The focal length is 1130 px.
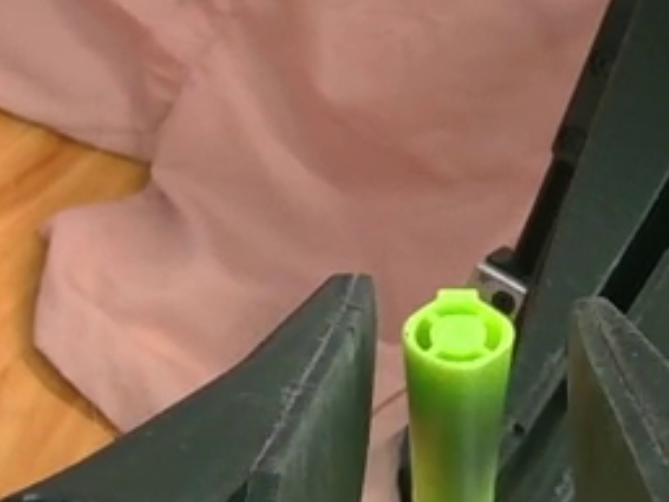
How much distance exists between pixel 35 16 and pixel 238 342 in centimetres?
25.6

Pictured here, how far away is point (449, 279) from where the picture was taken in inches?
23.96

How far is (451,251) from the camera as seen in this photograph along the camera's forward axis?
2.000 ft

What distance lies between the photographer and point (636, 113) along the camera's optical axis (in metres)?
0.203

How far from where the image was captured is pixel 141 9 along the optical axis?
68.1cm

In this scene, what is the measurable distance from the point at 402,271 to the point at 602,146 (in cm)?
42.6

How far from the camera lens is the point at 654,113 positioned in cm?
20.2

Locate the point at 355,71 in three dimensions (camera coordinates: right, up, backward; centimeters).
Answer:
(1.2, 9.7, -60.4)

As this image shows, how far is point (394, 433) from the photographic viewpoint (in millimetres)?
582

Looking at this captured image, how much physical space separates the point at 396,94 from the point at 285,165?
95 millimetres

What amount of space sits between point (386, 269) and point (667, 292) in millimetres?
444

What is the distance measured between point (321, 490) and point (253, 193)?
1.874ft

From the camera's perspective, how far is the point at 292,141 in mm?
655

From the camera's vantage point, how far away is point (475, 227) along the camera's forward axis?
60.2cm

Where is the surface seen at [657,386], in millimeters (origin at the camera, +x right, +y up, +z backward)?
(30, -12, -101)

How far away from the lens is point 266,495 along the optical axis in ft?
0.261

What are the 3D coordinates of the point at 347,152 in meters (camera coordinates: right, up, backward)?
(0.009, 0.056, -0.637)
